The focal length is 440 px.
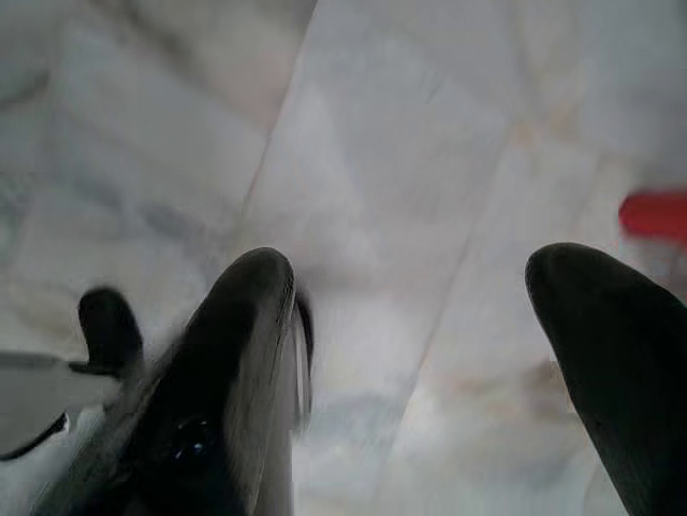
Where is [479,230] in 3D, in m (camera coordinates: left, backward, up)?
(-0.193, -0.628, 0.031)

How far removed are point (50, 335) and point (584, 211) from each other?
784mm

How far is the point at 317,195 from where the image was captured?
59.7 centimetres

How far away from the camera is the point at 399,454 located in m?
0.65

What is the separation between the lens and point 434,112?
60.5 cm

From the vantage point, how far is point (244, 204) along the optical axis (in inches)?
23.13

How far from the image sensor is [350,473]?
2.119ft

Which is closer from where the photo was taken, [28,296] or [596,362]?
[596,362]

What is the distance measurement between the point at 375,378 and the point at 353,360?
4.3cm

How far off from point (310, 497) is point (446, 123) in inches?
22.90

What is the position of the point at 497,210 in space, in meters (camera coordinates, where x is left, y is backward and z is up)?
(-0.220, -0.629, 0.061)

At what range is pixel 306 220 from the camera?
598 mm

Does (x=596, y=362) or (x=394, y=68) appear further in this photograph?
(x=394, y=68)

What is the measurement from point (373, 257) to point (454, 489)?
0.39m

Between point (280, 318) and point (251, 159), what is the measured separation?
526 mm

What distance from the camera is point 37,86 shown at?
54.6cm

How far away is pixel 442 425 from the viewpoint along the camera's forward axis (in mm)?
654

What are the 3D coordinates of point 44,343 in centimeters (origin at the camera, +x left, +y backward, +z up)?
(41.2, -58.2, -12.5)

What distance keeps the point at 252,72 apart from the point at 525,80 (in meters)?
0.38

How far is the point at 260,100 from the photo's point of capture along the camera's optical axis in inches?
22.81

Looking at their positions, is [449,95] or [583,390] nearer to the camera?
[583,390]
